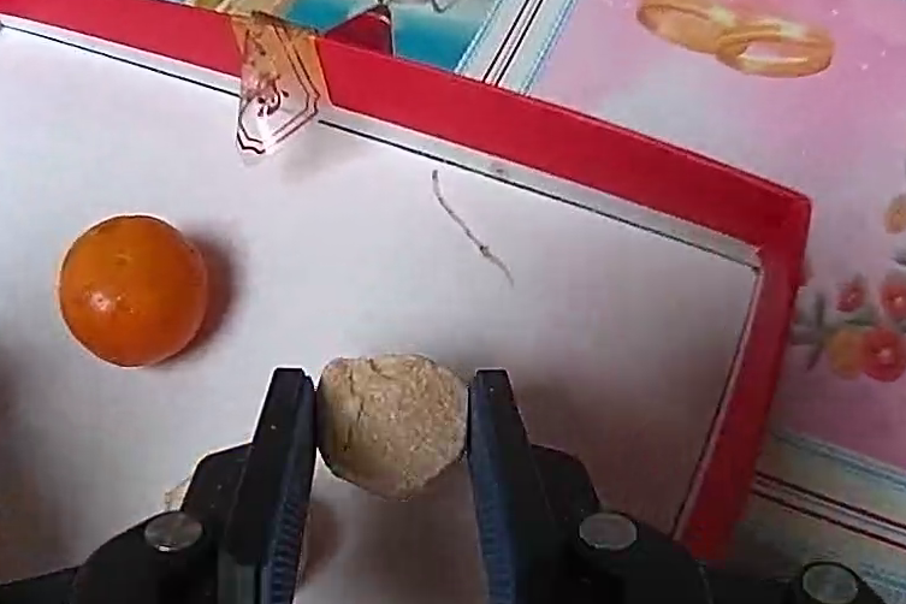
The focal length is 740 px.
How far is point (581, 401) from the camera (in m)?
0.14
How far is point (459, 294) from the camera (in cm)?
15.7
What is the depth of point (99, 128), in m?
0.20
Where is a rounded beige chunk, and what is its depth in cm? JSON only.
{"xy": [388, 414], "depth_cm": 11.4}
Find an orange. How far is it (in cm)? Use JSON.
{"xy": [134, 289], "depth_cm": 14.4}
